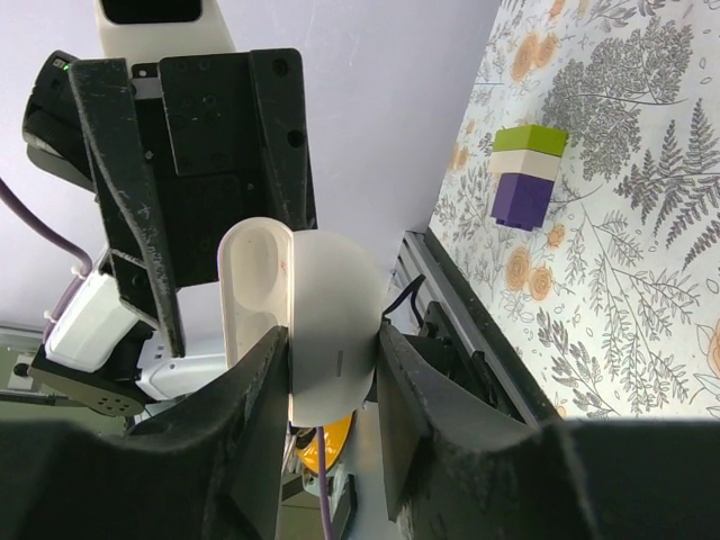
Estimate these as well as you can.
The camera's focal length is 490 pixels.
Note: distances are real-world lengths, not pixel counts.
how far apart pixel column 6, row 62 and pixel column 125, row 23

approximately 563mm

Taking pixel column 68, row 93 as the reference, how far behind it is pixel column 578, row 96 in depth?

approximately 139mm

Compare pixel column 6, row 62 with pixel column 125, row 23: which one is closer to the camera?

pixel column 125, row 23

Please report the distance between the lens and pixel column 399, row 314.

approximately 714mm

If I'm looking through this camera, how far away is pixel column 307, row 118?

approximately 699mm

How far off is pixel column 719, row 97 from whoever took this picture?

approximately 266mm

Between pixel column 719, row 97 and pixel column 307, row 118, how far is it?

approximately 524mm

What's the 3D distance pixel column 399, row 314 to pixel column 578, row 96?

approximately 398mm

